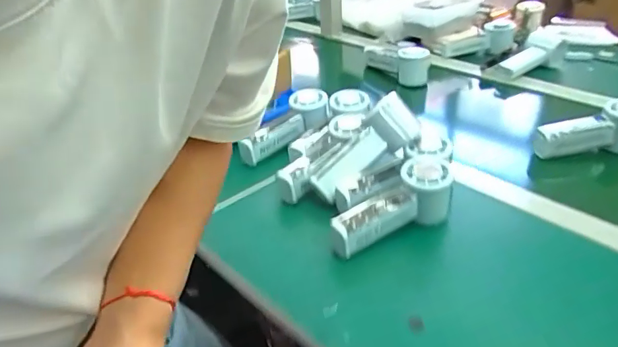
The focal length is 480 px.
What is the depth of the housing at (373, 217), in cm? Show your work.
Edges: (332, 243), (415, 194)
Physical span: about 10.5 cm
Span in the image = sqrt((415 - 332)^2 + (243 - 194)^2) = 96 px
Depth = focal length * physical span / span in the image = 480 * 10.5 / 96 = 52.5 cm
